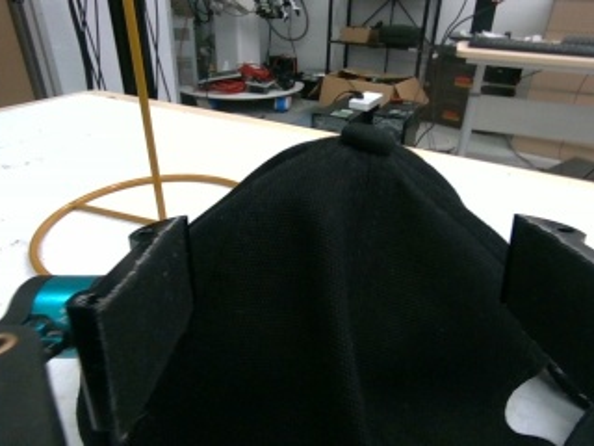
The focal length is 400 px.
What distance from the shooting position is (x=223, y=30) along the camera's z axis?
2.882m

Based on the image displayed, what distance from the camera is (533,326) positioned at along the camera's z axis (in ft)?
0.293

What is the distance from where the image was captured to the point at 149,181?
13.50 inches

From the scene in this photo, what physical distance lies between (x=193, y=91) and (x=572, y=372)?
118.87 inches

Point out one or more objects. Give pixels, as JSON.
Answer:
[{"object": "cap", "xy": [349, 288]}]

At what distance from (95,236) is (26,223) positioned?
5.6 centimetres

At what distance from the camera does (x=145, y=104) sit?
0.796 ft

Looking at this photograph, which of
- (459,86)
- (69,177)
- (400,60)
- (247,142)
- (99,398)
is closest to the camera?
(99,398)

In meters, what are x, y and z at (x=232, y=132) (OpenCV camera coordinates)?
(-0.074, -0.105, 0.471)

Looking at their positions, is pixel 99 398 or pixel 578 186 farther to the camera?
pixel 578 186

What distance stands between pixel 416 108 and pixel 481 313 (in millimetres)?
1888

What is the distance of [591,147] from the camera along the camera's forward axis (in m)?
2.175

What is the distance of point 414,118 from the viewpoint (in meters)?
1.809

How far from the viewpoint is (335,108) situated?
1.711m

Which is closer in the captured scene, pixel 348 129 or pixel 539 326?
pixel 539 326

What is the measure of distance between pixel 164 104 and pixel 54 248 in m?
0.367

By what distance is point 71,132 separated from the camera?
1.493ft

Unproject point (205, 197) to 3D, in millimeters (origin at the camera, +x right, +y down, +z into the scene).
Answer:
(-73, -20, 324)
